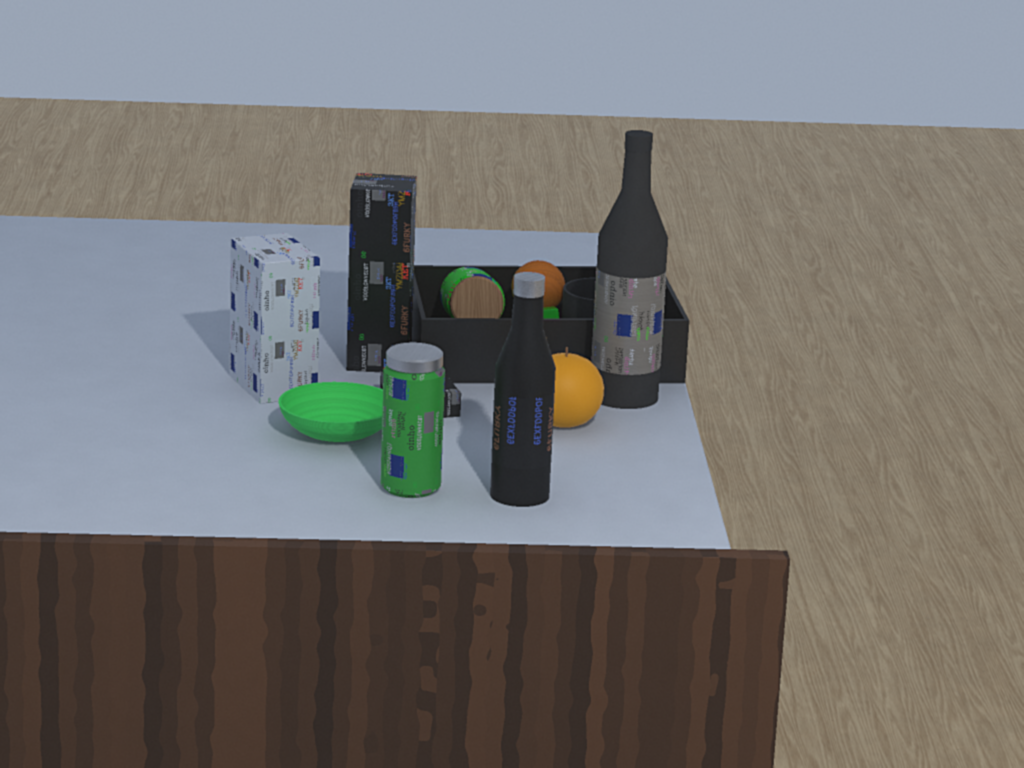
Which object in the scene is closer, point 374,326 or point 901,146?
point 374,326

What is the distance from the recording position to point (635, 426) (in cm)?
303.5

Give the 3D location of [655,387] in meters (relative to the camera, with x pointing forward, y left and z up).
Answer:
(3.097, -0.158, -0.004)

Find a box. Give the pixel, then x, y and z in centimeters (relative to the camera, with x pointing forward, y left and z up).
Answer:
[380,268], at (312.3, 14.6, 12.8)

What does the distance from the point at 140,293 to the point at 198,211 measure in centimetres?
319.2

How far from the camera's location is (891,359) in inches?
226.93

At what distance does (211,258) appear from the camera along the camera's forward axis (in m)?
3.54

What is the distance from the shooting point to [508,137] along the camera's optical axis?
7.32 meters

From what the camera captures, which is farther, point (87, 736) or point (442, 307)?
point (442, 307)

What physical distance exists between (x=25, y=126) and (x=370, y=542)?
16.440ft

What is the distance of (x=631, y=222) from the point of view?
3.02 meters

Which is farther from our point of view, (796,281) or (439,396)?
(796,281)

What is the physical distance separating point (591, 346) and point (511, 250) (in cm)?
50.8

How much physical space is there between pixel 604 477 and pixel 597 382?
0.476 feet

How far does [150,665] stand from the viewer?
242.0 cm

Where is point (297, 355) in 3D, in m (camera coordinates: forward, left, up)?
(3.053, 0.232, 0.031)

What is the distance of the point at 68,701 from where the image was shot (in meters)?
2.43

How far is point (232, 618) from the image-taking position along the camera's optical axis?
240.8cm
